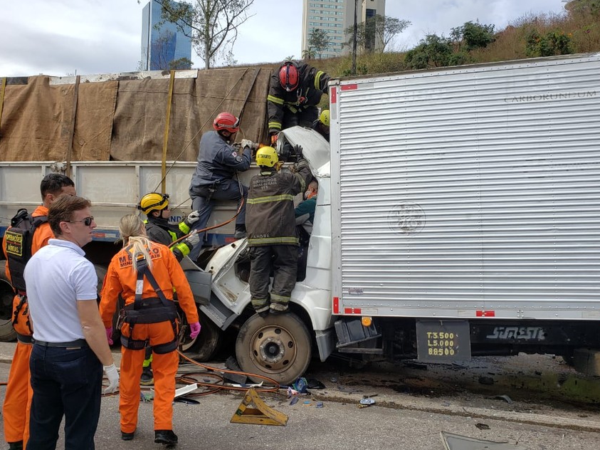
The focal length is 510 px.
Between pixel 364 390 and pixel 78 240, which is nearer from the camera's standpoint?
pixel 78 240

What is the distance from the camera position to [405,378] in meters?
5.52

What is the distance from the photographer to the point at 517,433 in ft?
12.9

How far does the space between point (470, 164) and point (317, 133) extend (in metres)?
1.90

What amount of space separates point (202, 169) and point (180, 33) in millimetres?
19930

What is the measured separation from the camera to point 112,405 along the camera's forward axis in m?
4.44

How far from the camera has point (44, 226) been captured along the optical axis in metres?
3.35

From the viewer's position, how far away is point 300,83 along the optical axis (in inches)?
233

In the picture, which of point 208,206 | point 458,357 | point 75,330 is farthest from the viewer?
point 208,206

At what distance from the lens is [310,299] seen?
4797 mm

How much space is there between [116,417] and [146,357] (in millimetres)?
988

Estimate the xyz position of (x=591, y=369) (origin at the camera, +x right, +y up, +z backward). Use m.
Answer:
(2.47, -1.22, -4.24)

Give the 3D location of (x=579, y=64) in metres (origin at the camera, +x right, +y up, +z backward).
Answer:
(2.31, 1.32, -4.14)

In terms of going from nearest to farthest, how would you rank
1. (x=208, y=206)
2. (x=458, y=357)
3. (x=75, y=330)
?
(x=75, y=330) → (x=458, y=357) → (x=208, y=206)

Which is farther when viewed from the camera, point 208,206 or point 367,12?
point 367,12

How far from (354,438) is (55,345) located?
2325 millimetres

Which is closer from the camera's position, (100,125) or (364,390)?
(364,390)

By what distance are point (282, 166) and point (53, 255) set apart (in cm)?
307

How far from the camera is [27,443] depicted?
8.61 feet

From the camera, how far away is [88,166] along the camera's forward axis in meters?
6.14

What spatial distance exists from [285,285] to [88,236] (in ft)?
7.59

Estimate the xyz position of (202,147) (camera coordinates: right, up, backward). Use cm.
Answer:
(-105, 84, -552)

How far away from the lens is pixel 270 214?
4820 millimetres
